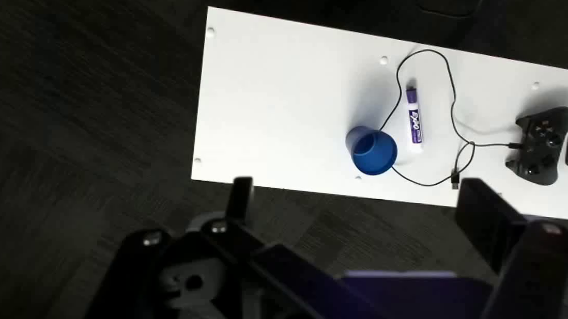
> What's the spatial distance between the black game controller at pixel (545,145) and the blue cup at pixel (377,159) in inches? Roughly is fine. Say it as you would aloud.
thirteen inches
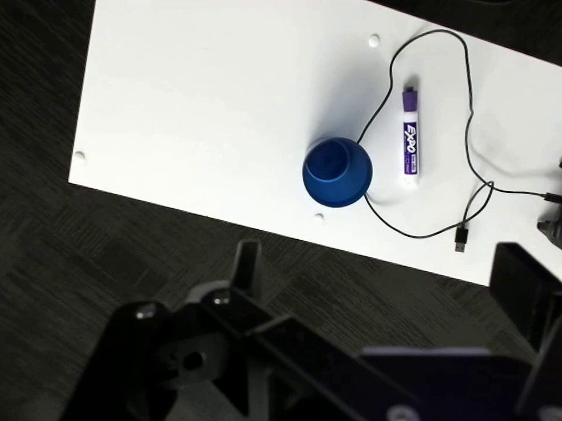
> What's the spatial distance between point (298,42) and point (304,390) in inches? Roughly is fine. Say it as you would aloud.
nineteen inches
